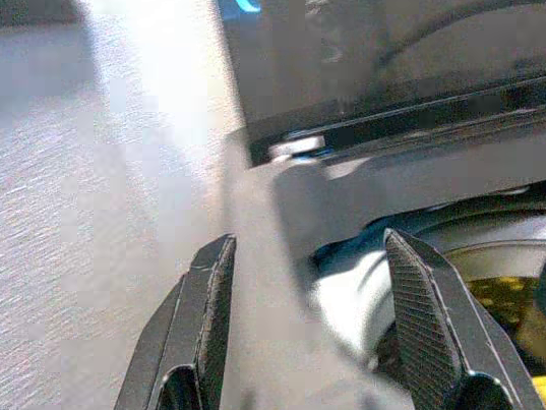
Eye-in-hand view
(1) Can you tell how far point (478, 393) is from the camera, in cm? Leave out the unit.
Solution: 7.1
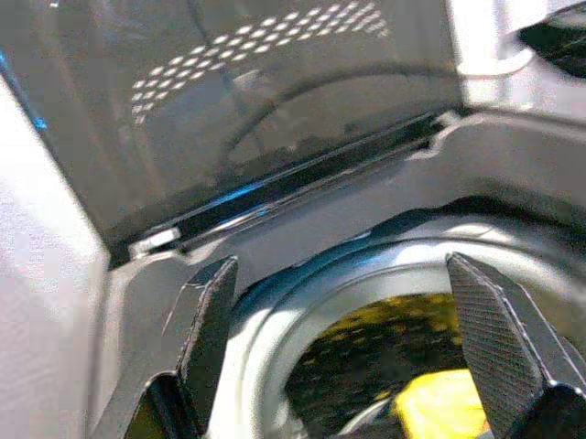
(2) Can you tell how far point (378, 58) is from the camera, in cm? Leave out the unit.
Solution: 40.9
